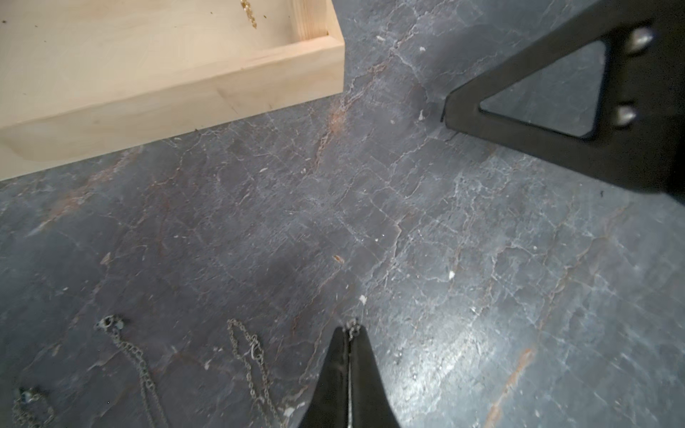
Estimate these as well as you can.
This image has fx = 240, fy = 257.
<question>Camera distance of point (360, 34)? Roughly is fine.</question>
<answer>About 0.16 m</answer>
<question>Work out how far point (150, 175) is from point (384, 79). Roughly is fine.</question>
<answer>About 0.16 m</answer>
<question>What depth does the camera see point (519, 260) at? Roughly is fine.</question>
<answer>About 0.14 m</answer>
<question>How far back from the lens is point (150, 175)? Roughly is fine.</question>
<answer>About 0.14 m</answer>
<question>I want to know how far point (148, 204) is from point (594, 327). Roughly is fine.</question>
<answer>About 0.27 m</answer>
